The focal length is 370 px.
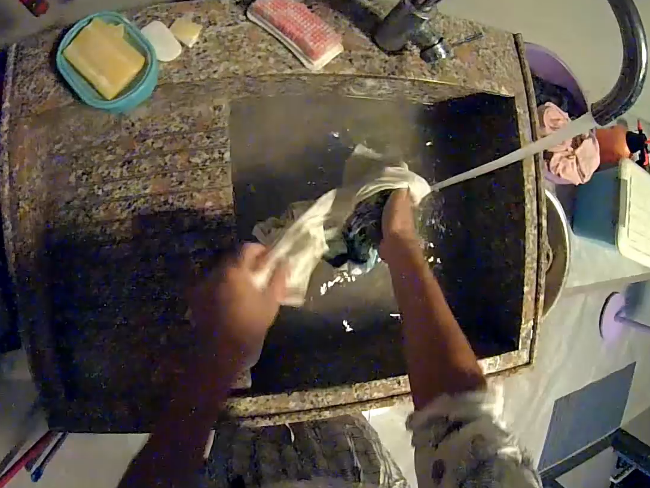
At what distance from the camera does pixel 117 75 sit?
362 millimetres

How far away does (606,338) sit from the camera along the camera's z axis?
172.0 cm

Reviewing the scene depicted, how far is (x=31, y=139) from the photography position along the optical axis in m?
0.376

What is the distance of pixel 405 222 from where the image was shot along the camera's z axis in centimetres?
51.5

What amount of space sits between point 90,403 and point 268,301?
1.043 feet

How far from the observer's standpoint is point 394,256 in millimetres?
494

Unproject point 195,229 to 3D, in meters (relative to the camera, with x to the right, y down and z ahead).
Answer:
(-0.180, -0.023, 0.497)

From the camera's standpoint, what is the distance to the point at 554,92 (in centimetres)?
81.2

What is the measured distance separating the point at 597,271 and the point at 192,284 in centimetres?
133.2

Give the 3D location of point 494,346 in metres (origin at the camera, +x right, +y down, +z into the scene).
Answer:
(0.303, 0.171, 0.586)

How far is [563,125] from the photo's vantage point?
791 millimetres

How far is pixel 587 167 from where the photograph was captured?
790 millimetres

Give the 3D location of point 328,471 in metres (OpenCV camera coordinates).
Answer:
(0.014, 0.364, 0.513)

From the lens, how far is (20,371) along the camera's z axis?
40.4cm
